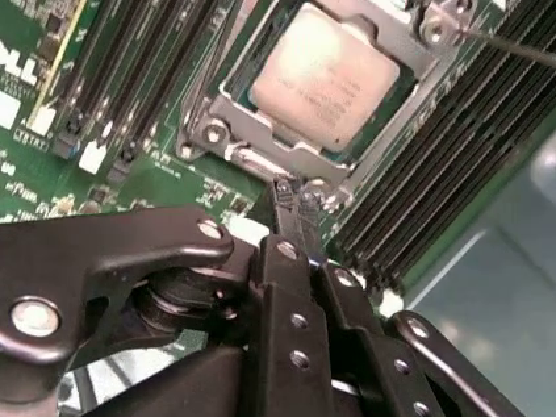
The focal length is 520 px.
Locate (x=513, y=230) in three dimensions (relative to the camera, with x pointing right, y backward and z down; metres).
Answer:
(0.091, -0.207, 0.009)

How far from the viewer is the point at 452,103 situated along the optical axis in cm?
19.9

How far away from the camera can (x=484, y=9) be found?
7.41 inches

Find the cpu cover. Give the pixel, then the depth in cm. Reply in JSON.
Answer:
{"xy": [377, 3], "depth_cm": 17.6}

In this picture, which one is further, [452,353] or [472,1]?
[472,1]

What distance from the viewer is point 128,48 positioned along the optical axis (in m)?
0.18

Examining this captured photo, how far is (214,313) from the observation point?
0.378 ft

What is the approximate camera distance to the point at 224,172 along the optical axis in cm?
20.5

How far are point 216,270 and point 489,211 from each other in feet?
0.49

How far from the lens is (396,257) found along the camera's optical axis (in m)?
0.23

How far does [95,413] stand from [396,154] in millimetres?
167

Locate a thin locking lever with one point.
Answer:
(543,55)

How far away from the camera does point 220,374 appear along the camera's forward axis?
0.266ft

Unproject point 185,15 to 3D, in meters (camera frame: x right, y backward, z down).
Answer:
(-0.031, -0.176, -0.064)

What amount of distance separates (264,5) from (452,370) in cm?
12.8

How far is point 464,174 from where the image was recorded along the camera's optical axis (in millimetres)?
214

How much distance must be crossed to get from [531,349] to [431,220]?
2.61 inches

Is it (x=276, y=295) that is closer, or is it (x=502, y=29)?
(x=276, y=295)

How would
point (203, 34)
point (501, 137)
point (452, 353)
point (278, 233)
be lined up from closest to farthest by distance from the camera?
1. point (452, 353)
2. point (278, 233)
3. point (203, 34)
4. point (501, 137)
